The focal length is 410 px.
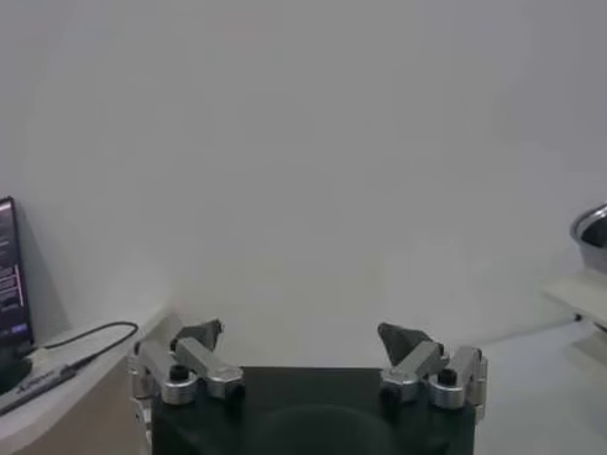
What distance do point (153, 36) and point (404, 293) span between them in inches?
21.98

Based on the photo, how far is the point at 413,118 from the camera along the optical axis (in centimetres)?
60.9

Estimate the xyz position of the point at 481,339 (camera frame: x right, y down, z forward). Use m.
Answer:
(0.270, 0.170, 0.628)

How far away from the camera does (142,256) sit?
2.169ft

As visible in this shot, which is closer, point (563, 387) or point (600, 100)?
point (563, 387)

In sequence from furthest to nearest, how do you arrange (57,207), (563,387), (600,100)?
(57,207) > (600,100) > (563,387)

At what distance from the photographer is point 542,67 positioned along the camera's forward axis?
1.947ft

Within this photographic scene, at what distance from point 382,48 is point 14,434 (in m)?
0.632

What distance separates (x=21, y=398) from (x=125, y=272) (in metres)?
0.290

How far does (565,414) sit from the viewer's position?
1.468 feet

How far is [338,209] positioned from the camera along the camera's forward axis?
627 millimetres

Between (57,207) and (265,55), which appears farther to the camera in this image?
(57,207)

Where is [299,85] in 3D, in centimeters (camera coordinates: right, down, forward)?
(-0.6, -21.2, 61.7)

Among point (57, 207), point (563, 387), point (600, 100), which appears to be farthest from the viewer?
point (57, 207)

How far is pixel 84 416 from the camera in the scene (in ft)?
2.317

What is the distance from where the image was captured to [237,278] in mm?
650

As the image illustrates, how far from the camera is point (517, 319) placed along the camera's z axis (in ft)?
2.046

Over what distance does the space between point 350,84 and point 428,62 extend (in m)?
0.115

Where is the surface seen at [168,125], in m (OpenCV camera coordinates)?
(-0.214, -0.161, 0.639)

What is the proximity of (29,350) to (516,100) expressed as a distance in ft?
2.658

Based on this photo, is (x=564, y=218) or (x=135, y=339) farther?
(x=564, y=218)

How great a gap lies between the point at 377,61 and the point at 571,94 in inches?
10.92

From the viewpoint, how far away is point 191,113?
63.4cm
